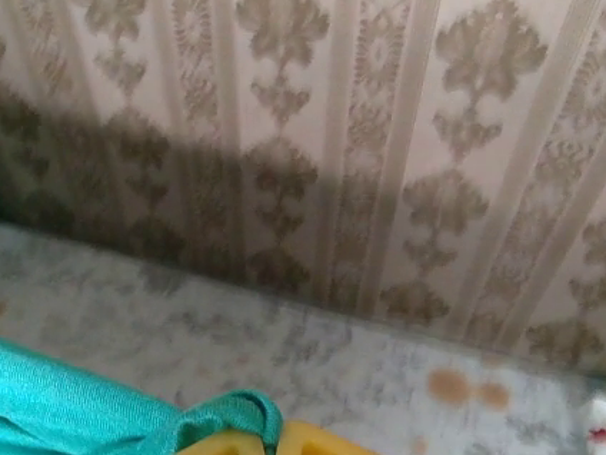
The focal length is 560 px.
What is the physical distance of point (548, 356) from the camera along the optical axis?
1.840ft

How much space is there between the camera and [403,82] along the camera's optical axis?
0.404 meters

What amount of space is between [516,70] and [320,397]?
1.042ft

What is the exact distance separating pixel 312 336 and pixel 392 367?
0.270ft

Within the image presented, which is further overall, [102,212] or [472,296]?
[102,212]

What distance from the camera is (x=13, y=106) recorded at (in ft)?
1.746

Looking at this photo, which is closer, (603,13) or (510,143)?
(603,13)

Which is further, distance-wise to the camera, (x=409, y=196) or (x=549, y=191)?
(x=409, y=196)

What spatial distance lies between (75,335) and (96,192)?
153 mm

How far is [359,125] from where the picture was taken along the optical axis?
439mm

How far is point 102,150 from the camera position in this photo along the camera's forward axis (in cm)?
54.1

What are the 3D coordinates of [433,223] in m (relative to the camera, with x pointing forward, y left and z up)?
(0.487, -0.111, 0.003)

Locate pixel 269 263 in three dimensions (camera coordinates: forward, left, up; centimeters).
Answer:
(58.8, 3.6, -3.9)

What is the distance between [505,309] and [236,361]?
0.849 feet

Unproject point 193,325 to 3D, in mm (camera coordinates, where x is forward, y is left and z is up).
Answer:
(562, 112, -100)

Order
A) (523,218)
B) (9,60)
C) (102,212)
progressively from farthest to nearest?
(102,212) > (9,60) > (523,218)

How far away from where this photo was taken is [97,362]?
528 mm

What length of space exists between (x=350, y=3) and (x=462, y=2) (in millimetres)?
70

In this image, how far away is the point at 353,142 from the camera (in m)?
0.451

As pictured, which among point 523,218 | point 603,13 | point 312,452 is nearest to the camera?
point 312,452

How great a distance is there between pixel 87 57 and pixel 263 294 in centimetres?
28.8

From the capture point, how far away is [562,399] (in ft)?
1.716

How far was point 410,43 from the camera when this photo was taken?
0.382 metres
